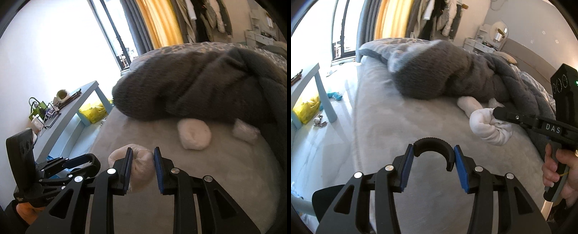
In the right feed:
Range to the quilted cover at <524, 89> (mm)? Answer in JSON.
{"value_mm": 279}
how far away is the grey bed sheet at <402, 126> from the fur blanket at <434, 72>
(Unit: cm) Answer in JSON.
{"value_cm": 11.6}
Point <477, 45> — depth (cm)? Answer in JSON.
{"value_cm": 169.3}
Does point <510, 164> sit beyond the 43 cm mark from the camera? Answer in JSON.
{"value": false}
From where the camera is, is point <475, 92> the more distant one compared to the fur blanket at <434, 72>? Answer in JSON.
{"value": true}
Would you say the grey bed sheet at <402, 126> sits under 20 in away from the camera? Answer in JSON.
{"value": true}
